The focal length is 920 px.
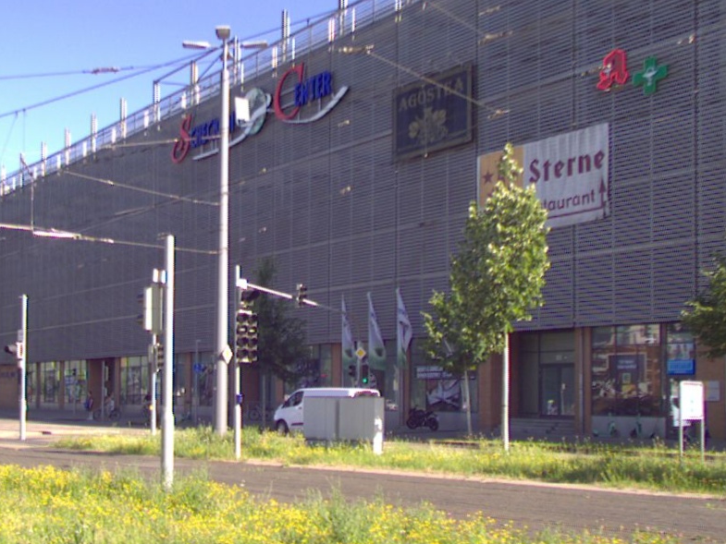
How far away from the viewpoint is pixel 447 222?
158 feet

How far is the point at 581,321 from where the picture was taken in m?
42.3

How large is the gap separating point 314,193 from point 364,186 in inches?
143

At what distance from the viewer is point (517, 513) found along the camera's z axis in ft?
42.7

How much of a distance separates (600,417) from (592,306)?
4.66m

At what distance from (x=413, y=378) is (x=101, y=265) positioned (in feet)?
118

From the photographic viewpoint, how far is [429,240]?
162ft

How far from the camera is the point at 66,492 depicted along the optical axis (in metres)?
11.9

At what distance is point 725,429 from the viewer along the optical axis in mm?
37526

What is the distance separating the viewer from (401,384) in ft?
163

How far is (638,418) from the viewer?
128 ft

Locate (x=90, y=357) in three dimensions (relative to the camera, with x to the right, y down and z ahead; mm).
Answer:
(-22968, 6913, 75260)

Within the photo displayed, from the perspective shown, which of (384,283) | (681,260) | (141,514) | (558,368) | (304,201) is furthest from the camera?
(304,201)

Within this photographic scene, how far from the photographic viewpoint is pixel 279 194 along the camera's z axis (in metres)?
59.1

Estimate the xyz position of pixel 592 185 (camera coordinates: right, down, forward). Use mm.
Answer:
(9565, -3476, 42127)

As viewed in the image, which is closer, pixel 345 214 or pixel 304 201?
pixel 345 214

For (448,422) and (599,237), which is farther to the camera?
(448,422)

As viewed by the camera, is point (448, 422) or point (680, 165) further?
point (448, 422)

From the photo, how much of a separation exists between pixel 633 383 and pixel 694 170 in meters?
8.58

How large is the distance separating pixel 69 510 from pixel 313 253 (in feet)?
146

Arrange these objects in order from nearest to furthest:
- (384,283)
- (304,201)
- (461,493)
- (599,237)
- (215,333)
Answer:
(461,493)
(599,237)
(384,283)
(215,333)
(304,201)

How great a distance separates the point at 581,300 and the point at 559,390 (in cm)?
517

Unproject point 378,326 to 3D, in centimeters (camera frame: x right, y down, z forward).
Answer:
(74, 290, 5076)
